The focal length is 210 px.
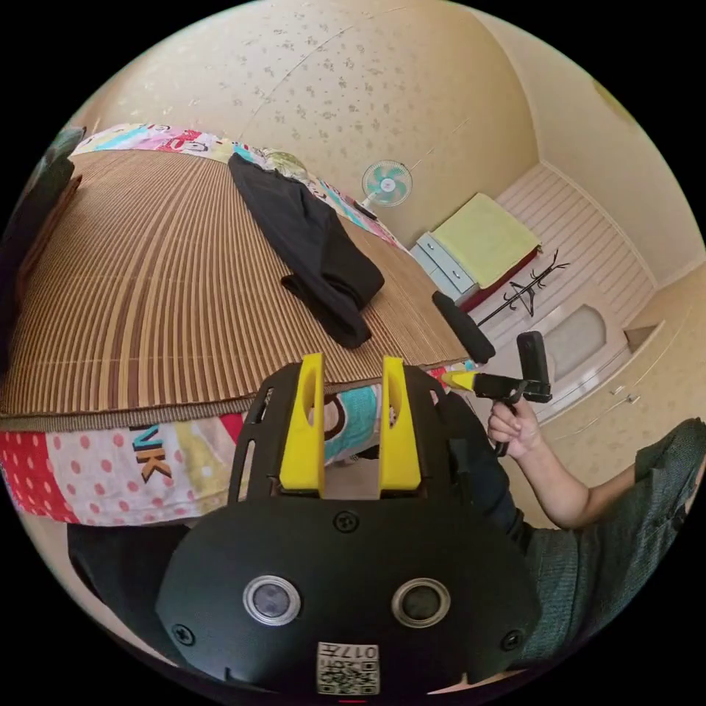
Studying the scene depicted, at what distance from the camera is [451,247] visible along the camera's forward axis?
2256mm

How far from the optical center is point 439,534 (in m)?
0.041

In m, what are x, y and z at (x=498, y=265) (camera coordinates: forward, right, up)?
(1.952, 1.702, 1.128)

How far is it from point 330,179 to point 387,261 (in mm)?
1330

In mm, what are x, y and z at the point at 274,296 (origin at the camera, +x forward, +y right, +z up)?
(296, -124, 98)

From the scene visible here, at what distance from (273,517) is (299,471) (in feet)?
0.067

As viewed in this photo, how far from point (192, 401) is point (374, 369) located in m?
0.277

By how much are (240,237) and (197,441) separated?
14.76 inches

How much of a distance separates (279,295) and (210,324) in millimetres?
129

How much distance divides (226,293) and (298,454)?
0.866 ft

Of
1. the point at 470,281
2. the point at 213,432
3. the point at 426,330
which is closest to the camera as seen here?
the point at 213,432

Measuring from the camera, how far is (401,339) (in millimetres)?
498

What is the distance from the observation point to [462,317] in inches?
39.34

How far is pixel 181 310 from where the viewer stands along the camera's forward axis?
0.184 meters

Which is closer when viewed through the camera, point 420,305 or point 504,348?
point 420,305

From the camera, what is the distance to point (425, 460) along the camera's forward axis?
0.068m

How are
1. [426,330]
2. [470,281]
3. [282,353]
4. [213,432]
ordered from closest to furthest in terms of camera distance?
1. [213,432]
2. [282,353]
3. [426,330]
4. [470,281]

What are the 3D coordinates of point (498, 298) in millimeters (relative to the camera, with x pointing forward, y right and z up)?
(2233, 1859, 804)

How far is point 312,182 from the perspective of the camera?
1152 mm

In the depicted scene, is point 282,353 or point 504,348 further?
point 504,348

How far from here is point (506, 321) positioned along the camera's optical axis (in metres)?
2.215

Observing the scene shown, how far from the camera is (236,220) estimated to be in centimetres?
34.9
